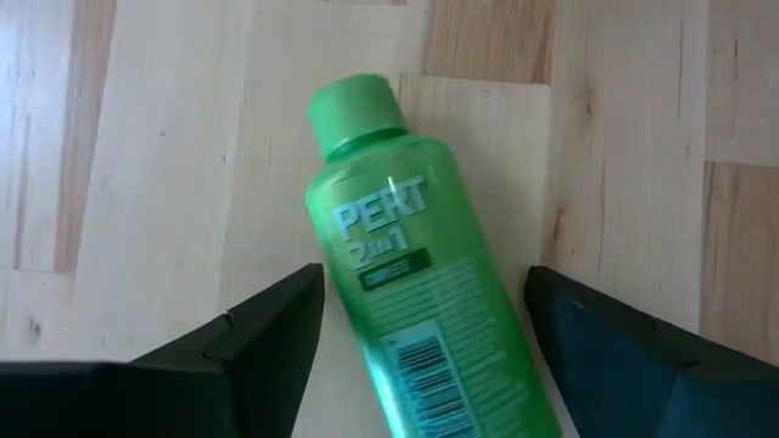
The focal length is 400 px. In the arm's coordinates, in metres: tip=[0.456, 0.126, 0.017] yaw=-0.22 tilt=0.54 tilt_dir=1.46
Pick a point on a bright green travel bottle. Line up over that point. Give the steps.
Bright green travel bottle: pixel (412, 267)
Going straight down, the gripper lands at: (428, 291)
Error right in the image ~ -0.004 m
Error up in the image ~ 0.003 m
Image right, in the arm's axes = (cos(yaw), sin(yaw)) = (cos(-0.22), sin(-0.22)) = (0.976, -0.218)
Image up, in the arm's axes = (-sin(yaw), cos(yaw)) = (0.218, 0.976)
Move = error right * image right + error up * image up = -0.004 * (0.976, -0.218) + 0.003 * (0.218, 0.976) = (-0.003, 0.004) m
Target = tip + move = (0.456, 0.126) + (-0.003, 0.004) = (0.453, 0.130) m
Length of the move = sqrt((-0.003)**2 + 0.004**2) = 0.005 m
Lined up before the move (within 0.02 m)? 0.005 < 0.02, so yes
